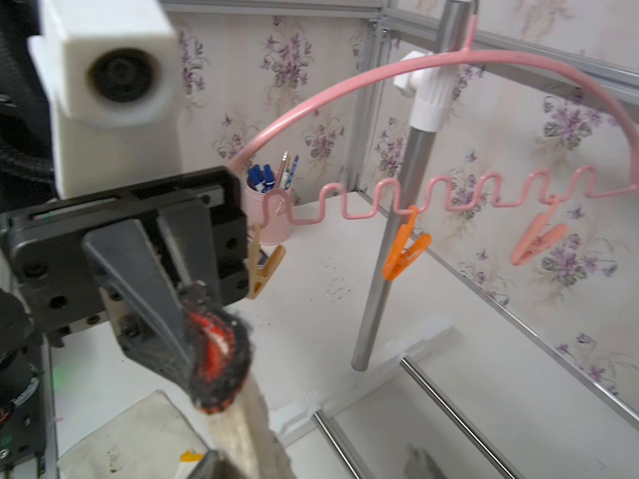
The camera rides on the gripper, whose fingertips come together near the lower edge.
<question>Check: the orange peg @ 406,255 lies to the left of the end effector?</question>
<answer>No</answer>
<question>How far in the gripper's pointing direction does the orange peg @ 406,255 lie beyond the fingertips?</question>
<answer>10.6 inches</answer>
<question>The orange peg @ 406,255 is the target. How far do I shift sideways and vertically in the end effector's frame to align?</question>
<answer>3.7 inches to the right, then 2.7 inches down</answer>
